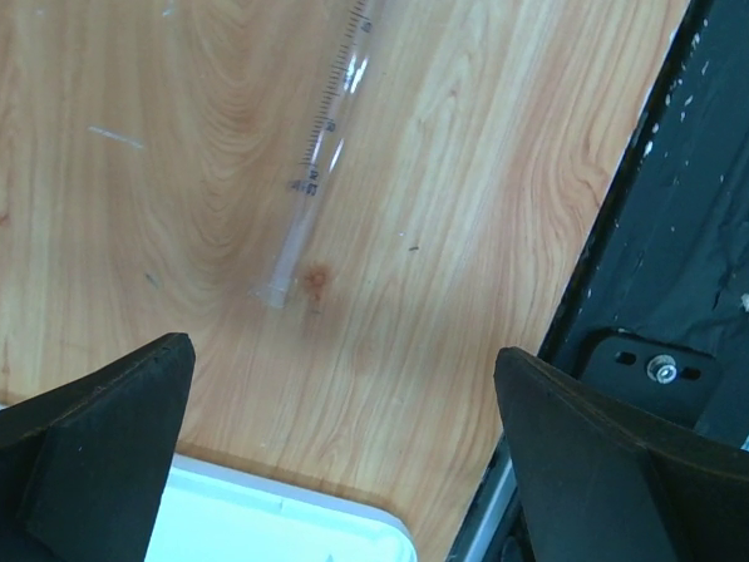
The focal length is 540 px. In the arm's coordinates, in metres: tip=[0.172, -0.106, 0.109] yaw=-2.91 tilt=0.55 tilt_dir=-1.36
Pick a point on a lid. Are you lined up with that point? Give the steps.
Lid: pixel (289, 532)
Where the gripper would land: (343, 253)
Offset right in the image ≈ -0.028 m
Offset up in the image ≈ -0.156 m
Image right, in the arm's axes = (cos(yaw), sin(yaw)) = (cos(-2.91), sin(-2.91)) = (-0.973, -0.230)
Image up, in the arm's axes = (-sin(yaw), cos(yaw)) = (0.230, -0.973)
Move = offset right * image right + offset up * image up = -0.028 * (-0.973, -0.230) + (-0.156) * (0.230, -0.973) = (-0.009, 0.158) m
Target = tip + move = (0.172, -0.106) + (-0.009, 0.158) = (0.163, 0.052) m
Length of the move = sqrt((-0.009)^2 + 0.158^2) = 0.158 m
Lined up (within 0.02 m)? 0.158 >= 0.02, so no
